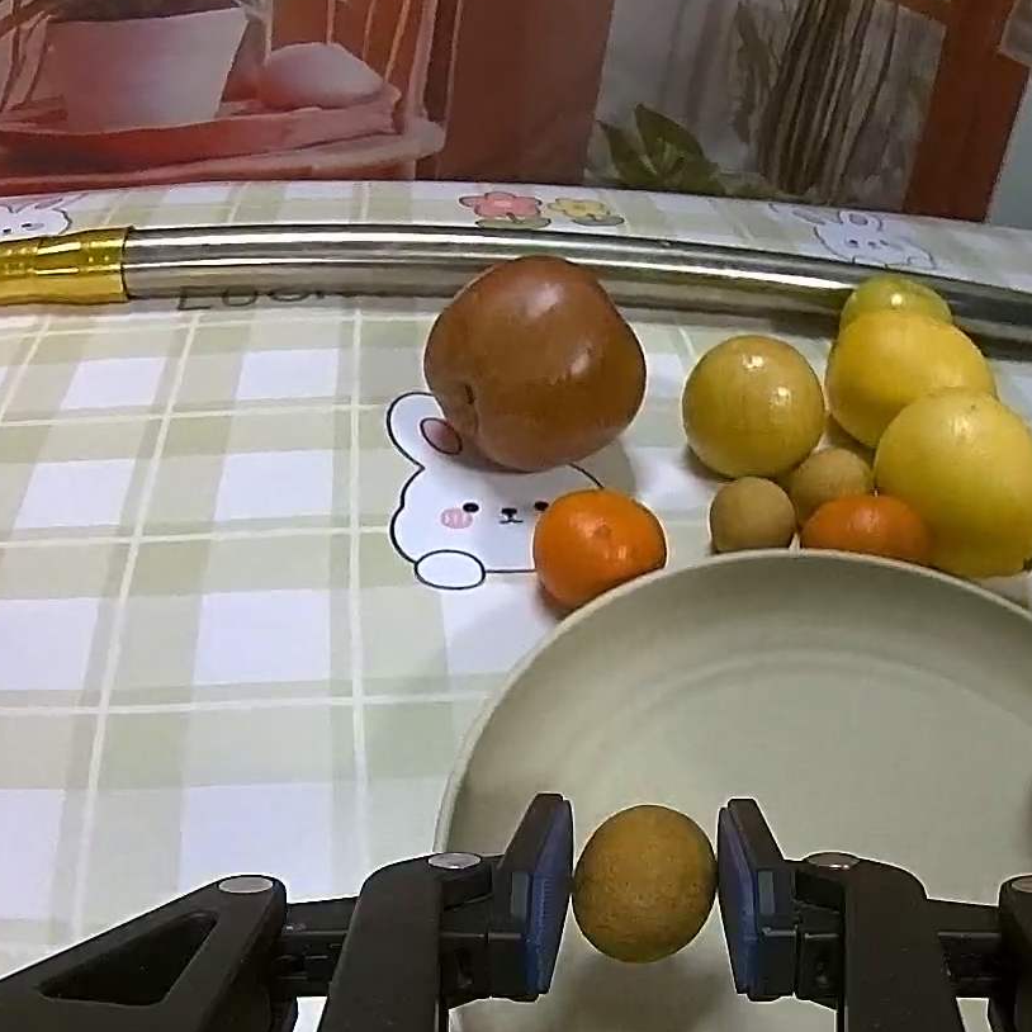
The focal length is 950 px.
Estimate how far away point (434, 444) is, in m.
0.30
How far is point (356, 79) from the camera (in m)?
0.58
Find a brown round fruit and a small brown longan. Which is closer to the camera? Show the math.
Brown round fruit: at (534, 361), depth ≈ 26.5 cm
Small brown longan: at (645, 900), depth ≈ 13.9 cm
Compare the depths: 13.9 < 26.5
Closer to the camera: small brown longan
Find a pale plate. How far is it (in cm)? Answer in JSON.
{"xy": [861, 701], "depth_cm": 24.5}
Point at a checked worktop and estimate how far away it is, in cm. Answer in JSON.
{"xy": [24, 625], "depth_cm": 21.9}
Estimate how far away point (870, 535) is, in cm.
26.4
